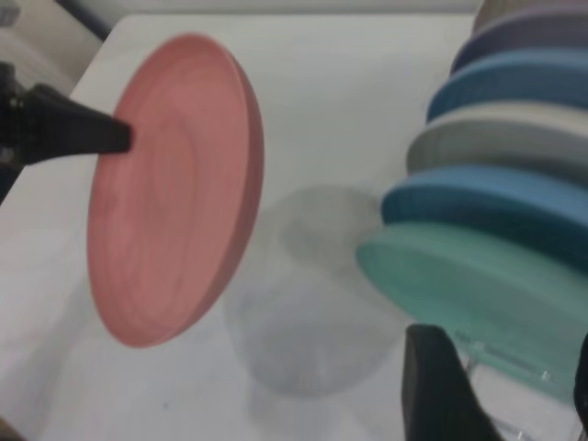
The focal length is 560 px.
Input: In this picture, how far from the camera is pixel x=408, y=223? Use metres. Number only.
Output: 0.291
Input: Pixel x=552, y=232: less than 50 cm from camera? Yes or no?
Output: yes
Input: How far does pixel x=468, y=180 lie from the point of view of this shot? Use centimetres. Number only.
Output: 26.7
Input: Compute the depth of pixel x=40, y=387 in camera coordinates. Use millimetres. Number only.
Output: 655
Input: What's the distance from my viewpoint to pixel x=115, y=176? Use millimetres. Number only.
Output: 445
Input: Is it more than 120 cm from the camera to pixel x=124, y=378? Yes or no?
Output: no
